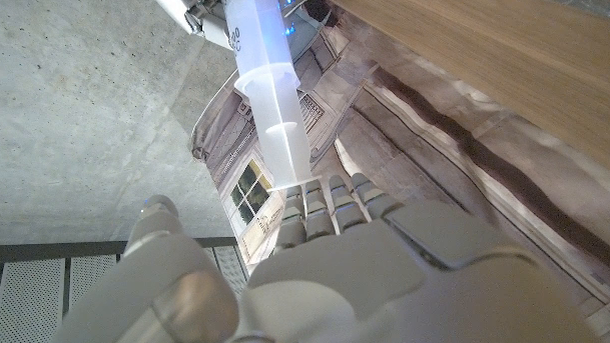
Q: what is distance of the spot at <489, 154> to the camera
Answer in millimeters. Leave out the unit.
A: 445
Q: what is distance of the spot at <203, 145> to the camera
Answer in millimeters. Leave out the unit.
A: 1094
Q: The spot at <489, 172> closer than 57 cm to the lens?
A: yes
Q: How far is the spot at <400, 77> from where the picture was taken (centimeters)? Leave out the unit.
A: 57.1
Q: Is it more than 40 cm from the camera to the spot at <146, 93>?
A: yes
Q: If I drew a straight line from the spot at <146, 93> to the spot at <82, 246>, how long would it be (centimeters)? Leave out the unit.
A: 90.7
